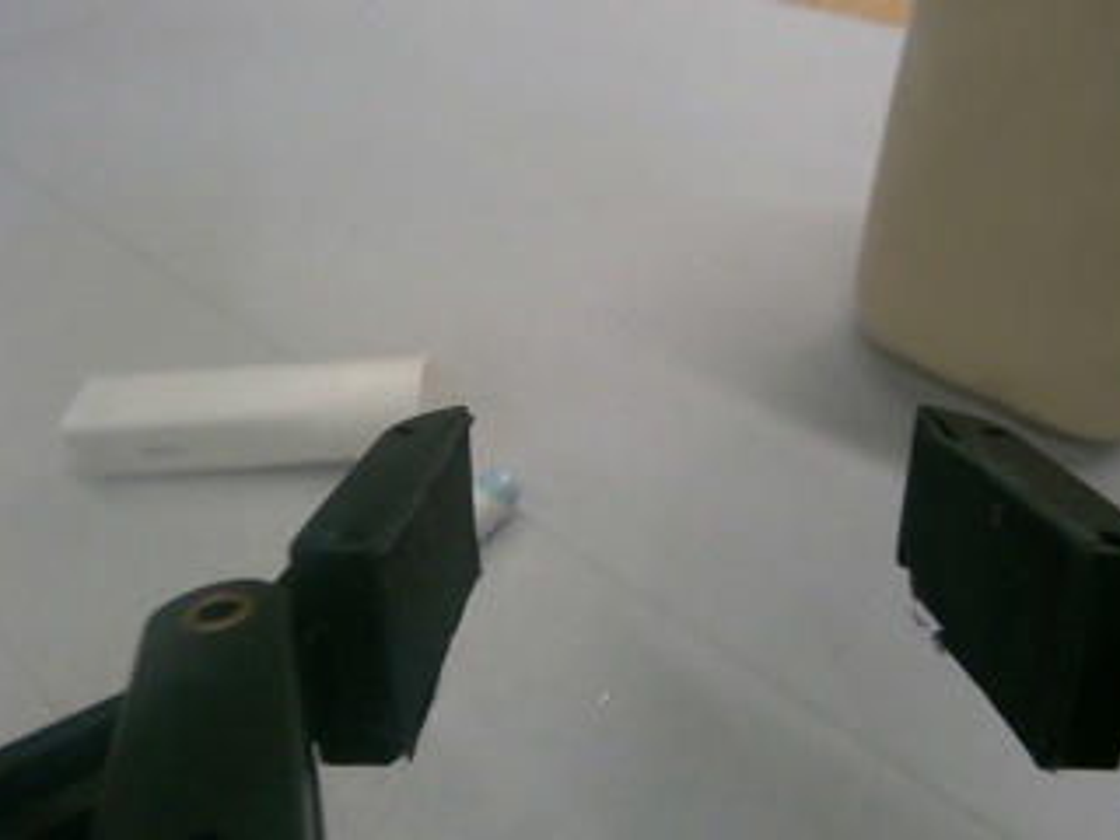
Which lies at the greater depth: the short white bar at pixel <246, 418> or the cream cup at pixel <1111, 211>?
short white bar

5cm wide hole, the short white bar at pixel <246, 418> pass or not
yes

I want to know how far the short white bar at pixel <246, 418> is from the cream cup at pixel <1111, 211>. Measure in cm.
18.8

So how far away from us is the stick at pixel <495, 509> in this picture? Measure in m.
0.172

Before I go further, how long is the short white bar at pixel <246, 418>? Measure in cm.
8.9

